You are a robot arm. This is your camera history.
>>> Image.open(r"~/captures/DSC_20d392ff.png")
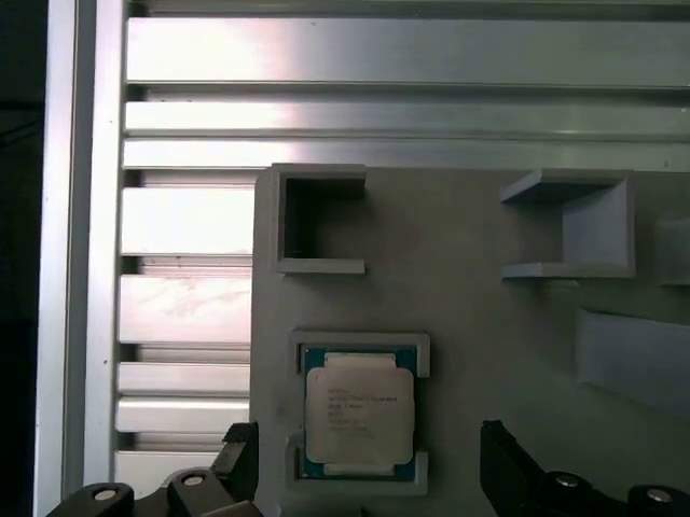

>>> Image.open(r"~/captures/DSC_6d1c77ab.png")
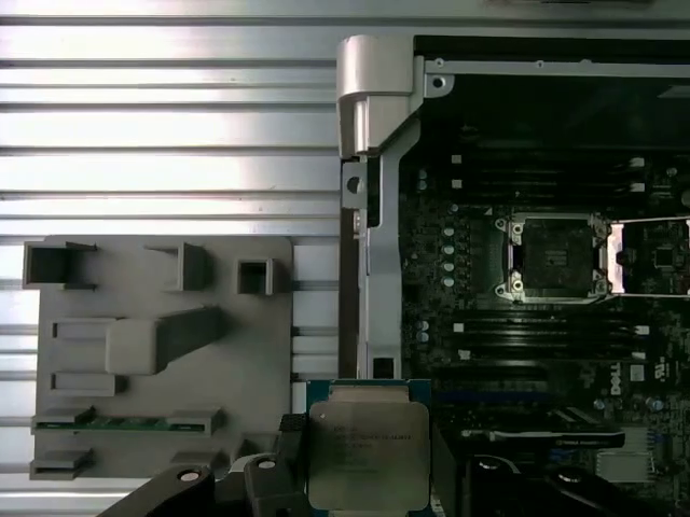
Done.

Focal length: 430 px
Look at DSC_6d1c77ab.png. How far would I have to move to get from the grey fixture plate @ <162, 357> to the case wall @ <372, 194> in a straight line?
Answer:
0.146 m
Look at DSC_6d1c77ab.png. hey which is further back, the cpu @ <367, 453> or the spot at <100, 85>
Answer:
the spot at <100, 85>
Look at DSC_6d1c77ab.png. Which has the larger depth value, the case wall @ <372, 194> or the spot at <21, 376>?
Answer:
the spot at <21, 376>
